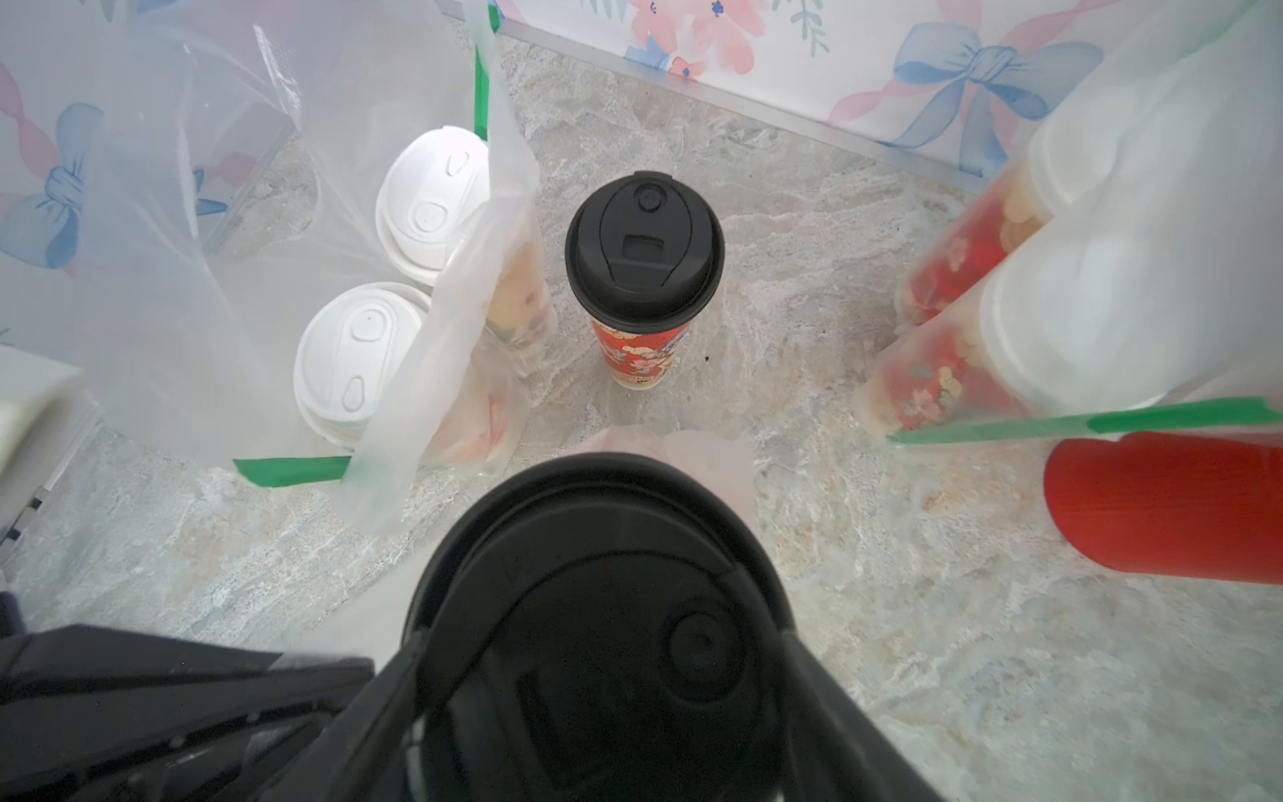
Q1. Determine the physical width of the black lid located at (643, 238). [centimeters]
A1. about 8.5 centimeters

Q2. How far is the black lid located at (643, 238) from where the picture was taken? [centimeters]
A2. about 24.3 centimeters

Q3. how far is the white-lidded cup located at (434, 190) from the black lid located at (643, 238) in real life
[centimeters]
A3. about 12.3 centimeters

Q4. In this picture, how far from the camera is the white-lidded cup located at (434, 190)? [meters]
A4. about 0.257 meters

